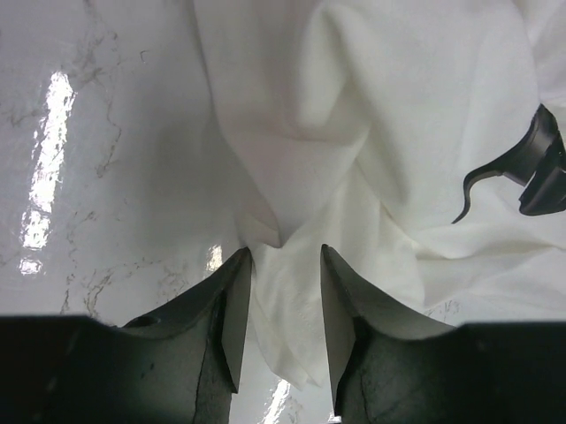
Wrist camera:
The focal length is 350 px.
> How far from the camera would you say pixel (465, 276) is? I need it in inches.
8.2
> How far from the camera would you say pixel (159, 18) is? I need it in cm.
12.8
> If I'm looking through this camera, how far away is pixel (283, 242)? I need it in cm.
15.5
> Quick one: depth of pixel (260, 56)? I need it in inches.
5.7
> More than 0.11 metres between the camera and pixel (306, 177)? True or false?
True.
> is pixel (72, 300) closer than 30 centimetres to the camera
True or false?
True.
